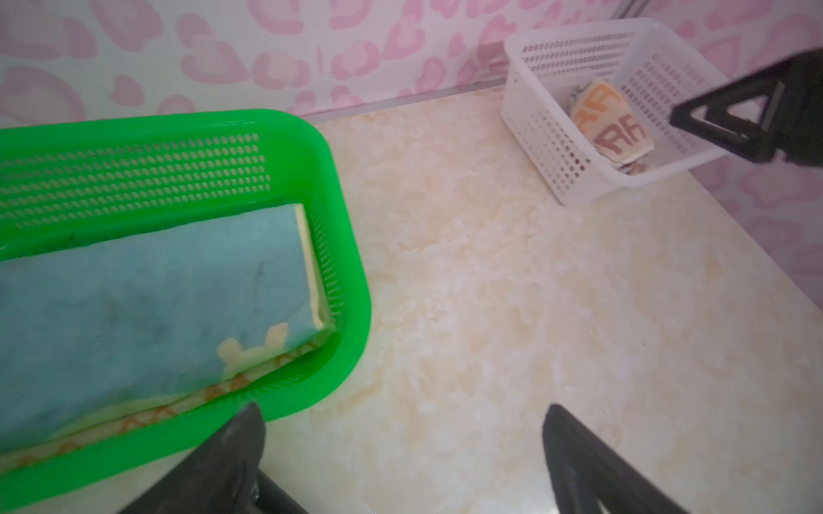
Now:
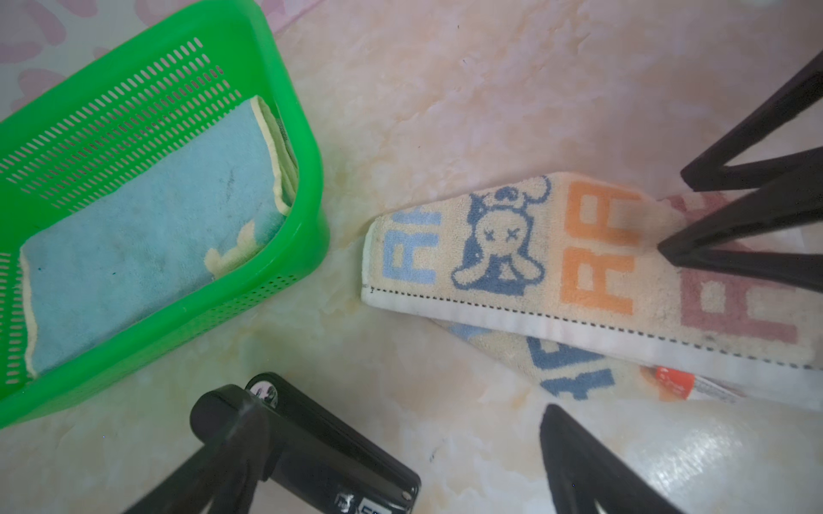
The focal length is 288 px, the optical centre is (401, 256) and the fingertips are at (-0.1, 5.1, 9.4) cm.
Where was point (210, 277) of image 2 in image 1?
[221, 366]
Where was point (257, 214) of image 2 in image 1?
[290, 321]
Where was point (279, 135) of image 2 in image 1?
[313, 247]
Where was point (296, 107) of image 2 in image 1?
[350, 235]
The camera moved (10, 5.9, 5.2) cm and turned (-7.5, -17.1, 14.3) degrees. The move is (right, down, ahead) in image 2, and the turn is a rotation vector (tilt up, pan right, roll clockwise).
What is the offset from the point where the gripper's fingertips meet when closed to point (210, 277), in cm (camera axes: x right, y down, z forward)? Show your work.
In image 1: (221, 366)
Lens distortion: small
With the camera's turn undone = (221, 366) rotated by (7.5, 17.1, -14.3) degrees = (351, 340)
Parallax in x = 351 - 210 = 141 px
Pixels from centre = 351 - 401 = -50 px
Depth = (focal length · move right - pixels from centre · move ahead) / parallax = (288 · 10 - (-50) · 5.2) / 141 = (2880 - (-260)) / 141 = 3140 / 141 = 22.3 cm
Right of the camera ≈ -14.7 cm
Down from the camera ≈ 1.5 cm
From the fingertips = (right, down, depth) - fingertips = (-14.7, 1.5, 22.3) - (-0.1, 5.1, 9.4) = (-14.6, -3.6, 12.9) cm
Between the fingers? no
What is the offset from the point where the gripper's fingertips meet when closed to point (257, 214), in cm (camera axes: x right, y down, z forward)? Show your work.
In image 1: (290, 321)
Lens distortion: small
With the camera's turn undone = (290, 321) rotated by (7.5, 17.1, -14.3) degrees = (395, 293)
Parallax in x = 395 - 257 = 138 px
Pixels from centre = 395 - 401 = -6 px
Depth = (focal length · move right - pixels from centre · move ahead) / parallax = (288 · 10 - (-6) · 5.2) / 138 = (2880 - (-31.2)) / 138 = 2911.2 / 138 = 21.1 cm
Right of the camera ≈ -10.5 cm
Down from the camera ≈ -2.9 cm
From the fingertips = (right, down, depth) - fingertips = (-10.5, -2.9, 21.1) - (-0.1, 5.1, 9.4) = (-10.4, -8.0, 11.7) cm
Between the fingers? no
